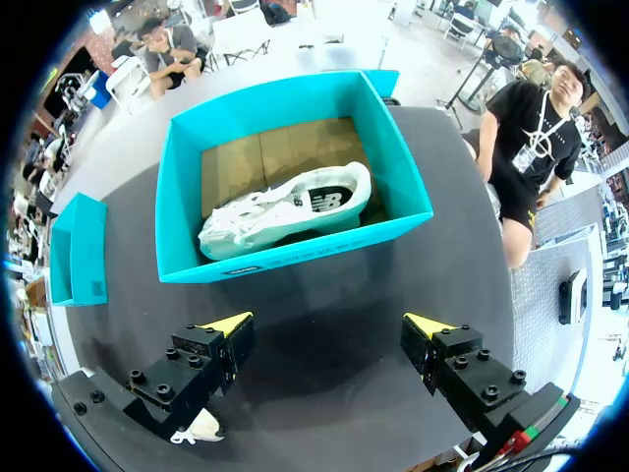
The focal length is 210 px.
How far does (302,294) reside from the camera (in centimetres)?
34.9

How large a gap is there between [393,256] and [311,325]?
19.5 cm

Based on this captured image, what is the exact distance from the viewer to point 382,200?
373 mm

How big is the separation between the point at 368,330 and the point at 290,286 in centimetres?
16.0

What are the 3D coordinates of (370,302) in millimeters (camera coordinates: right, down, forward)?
(73, 108, 353)

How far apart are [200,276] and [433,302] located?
1.335 ft

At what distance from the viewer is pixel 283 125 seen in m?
0.394

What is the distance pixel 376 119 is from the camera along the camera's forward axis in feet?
0.991

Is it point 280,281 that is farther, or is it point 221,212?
point 280,281

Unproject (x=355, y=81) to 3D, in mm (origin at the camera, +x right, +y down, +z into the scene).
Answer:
(51, -306, 305)

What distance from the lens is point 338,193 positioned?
326mm

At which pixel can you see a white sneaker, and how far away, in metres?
[284,208], 0.261 metres

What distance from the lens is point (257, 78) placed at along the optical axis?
125.2 cm

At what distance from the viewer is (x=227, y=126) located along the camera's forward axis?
0.338m

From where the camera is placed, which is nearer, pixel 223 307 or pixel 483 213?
pixel 223 307

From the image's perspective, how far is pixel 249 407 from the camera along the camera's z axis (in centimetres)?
30.0

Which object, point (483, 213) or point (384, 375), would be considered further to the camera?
point (483, 213)

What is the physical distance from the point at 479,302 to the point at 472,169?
13.03 inches
